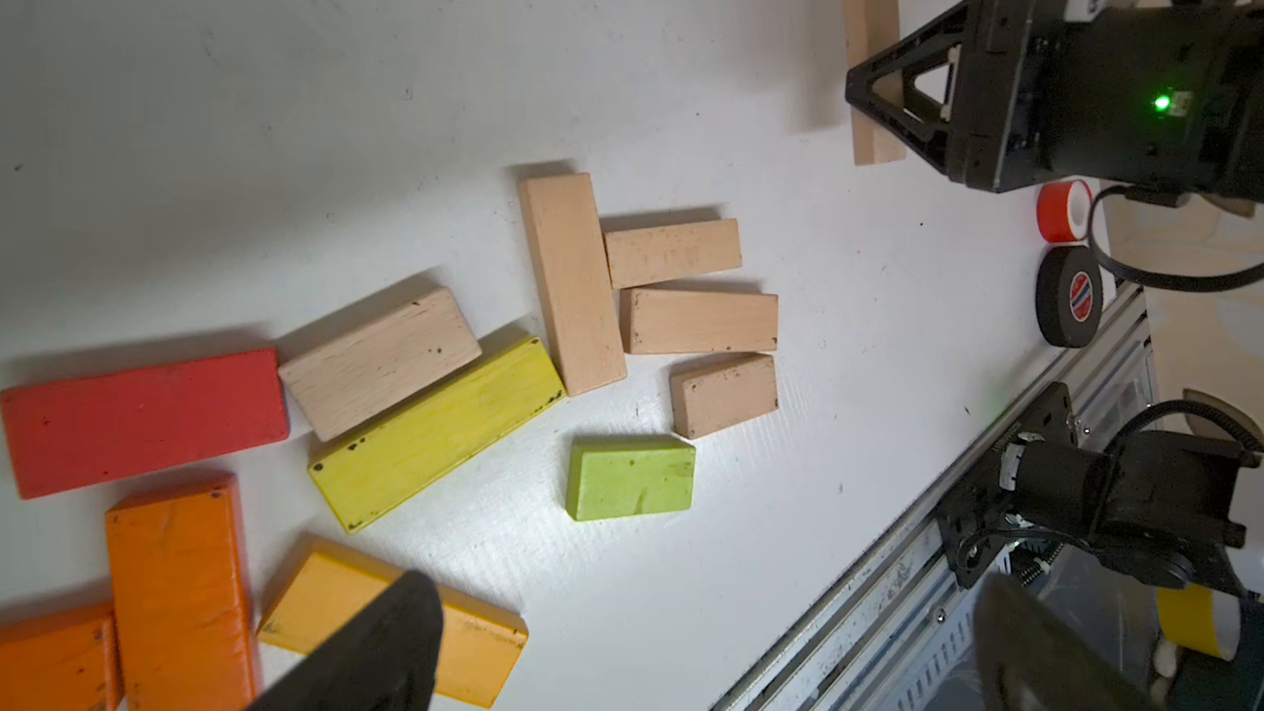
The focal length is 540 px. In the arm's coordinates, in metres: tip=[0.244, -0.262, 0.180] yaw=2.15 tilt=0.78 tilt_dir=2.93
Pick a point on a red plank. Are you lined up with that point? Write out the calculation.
Red plank: at (111, 426)
Going straight down, the gripper lands at: (496, 445)
Error right in the image ≈ -0.109 m
Error up in the image ≈ 0.018 m
Image right, in the arm's axes = (cos(yaw), sin(yaw)) = (cos(2.15), sin(2.15)) = (-0.547, 0.837)
Image up, in the arm's axes = (-sin(yaw), cos(yaw)) = (-0.837, -0.547)
Move = error right * image right + error up * image up = -0.109 * (-0.547, 0.837) + 0.018 * (-0.837, -0.547) = (0.045, -0.101) m
New position = tip + move = (0.244, -0.262) + (0.045, -0.101) = (0.289, -0.363) m
Length of the move = sqrt(0.045^2 + (-0.101)^2) = 0.111 m
Lined up (within 0.02 m)? 0.111 >= 0.02, so no
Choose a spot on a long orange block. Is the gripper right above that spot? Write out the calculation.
Long orange block: at (176, 537)
Going straight down, the gripper lands at: (496, 445)
Error right in the image ≈ -0.094 m
Error up in the image ≈ -0.015 m
Image right, in the arm's axes = (cos(yaw), sin(yaw)) = (cos(2.15), sin(2.15)) = (-0.547, 0.837)
Image up, in the arm's axes = (-sin(yaw), cos(yaw)) = (-0.837, -0.547)
Move = error right * image right + error up * image up = -0.094 * (-0.547, 0.837) + (-0.015) * (-0.837, -0.547) = (0.064, -0.070) m
New position = tip + move = (0.244, -0.262) + (0.064, -0.070) = (0.308, -0.332) m
Length of the move = sqrt(0.064^2 + (-0.070)^2) = 0.095 m
Lined up (within 0.02 m)? 0.095 >= 0.02, so no
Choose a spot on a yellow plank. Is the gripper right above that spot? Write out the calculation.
Yellow plank: at (445, 426)
Going straight down, the gripper lands at: (496, 445)
Error right in the image ≈ -0.019 m
Error up in the image ≈ 0.009 m
Image right, in the arm's axes = (cos(yaw), sin(yaw)) = (cos(2.15), sin(2.15)) = (-0.547, 0.837)
Image up, in the arm's axes = (-sin(yaw), cos(yaw)) = (-0.837, -0.547)
Move = error right * image right + error up * image up = -0.019 * (-0.547, 0.837) + 0.009 * (-0.837, -0.547) = (0.003, -0.021) m
New position = tip + move = (0.244, -0.262) + (0.003, -0.021) = (0.247, -0.283) m
Length of the move = sqrt(0.003^2 + (-0.021)^2) = 0.021 m
Lined up (within 0.02 m)? 0.021 >= 0.02, so no
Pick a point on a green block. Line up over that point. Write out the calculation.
Green block: at (632, 476)
Going straight down, the gripper lands at: (496, 445)
Error right in the image ≈ 0.060 m
Error up in the image ≈ -0.021 m
Image right, in the arm's axes = (cos(yaw), sin(yaw)) = (cos(2.15), sin(2.15)) = (-0.547, 0.837)
Image up, in the arm's axes = (-sin(yaw), cos(yaw)) = (-0.837, -0.547)
Move = error right * image right + error up * image up = 0.060 * (-0.547, 0.837) + (-0.021) * (-0.837, -0.547) = (-0.015, 0.062) m
New position = tip + move = (0.244, -0.262) + (-0.015, 0.062) = (0.229, -0.200) m
Length of the move = sqrt((-0.015)^2 + 0.062^2) = 0.064 m
Already lined up (within 0.02 m)? 0.064 >= 0.02, so no
